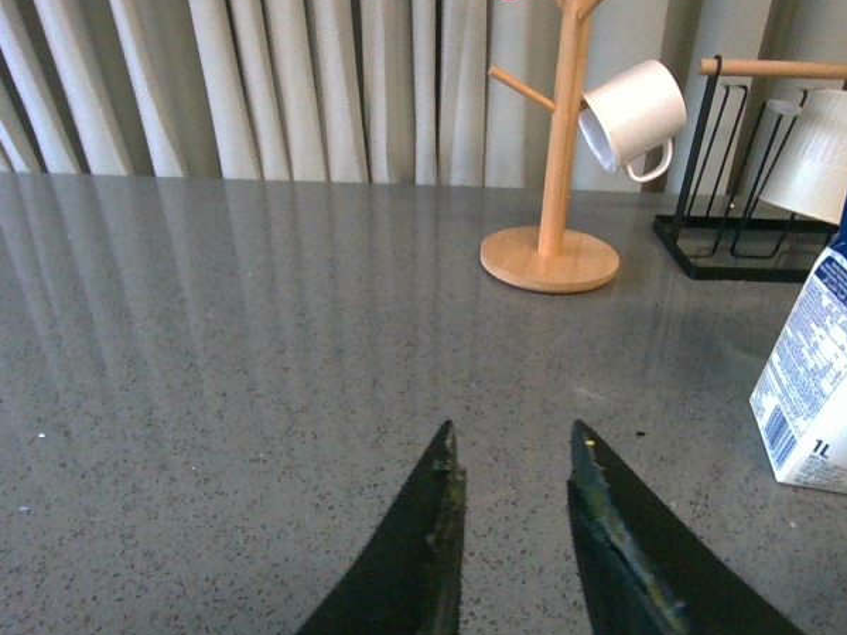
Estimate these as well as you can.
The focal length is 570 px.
Q1. Along the tool's pointing axis, how far past the tip is the cup at x=632, y=116? (Unit: centimeters) A rough figure will do. Return JSON.
A1. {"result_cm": 38}

Q2. What lateral offset separates the cup at x=632, y=116 from the gripper's fingertips? (Unit: centimeters) A rough figure will do. Return JSON. Positive means right.
A2. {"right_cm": 13}

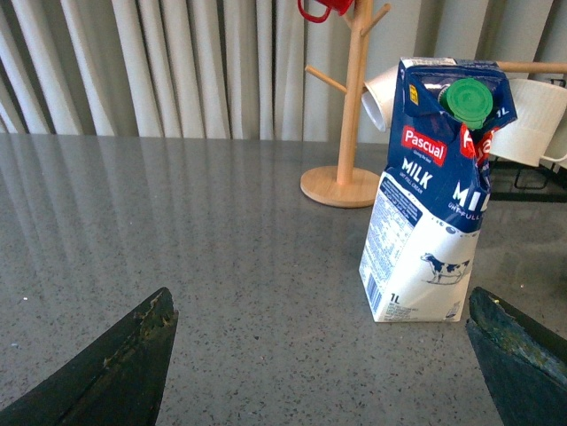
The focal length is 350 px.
Q3. Along the tool's pointing axis, how far past the tip is the green cap at x=467, y=98? (Unit: centimeters) A rough figure will do. Return JSON.
A3. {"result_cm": 15}

Q4. What lateral offset separates the green cap at x=467, y=98 from the gripper's fingertips? (Unit: centimeters) A rough figure will do. Return JSON. Use signs: + is right.
A4. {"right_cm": 11}

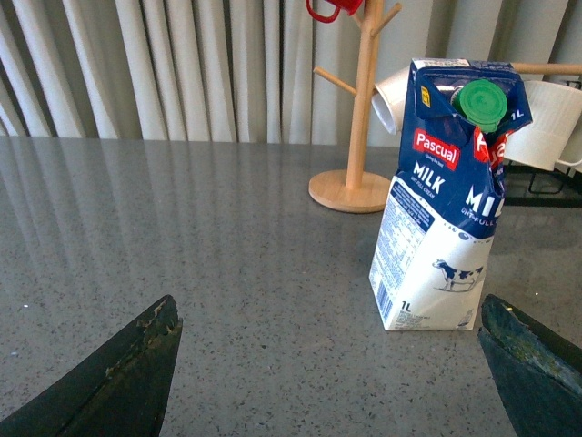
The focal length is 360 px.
Q5. Along the tool's pointing axis, how far past the tip is the green cap at x=482, y=100? (Unit: centimeters) A rough figure will do. Return JSON.
A5. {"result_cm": 15}

Q6. What lateral offset separates the green cap at x=482, y=100 from the gripper's fingertips? (Unit: centimeters) A rough figure will do. Return JSON. Count right as positive.
A6. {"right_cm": 11}

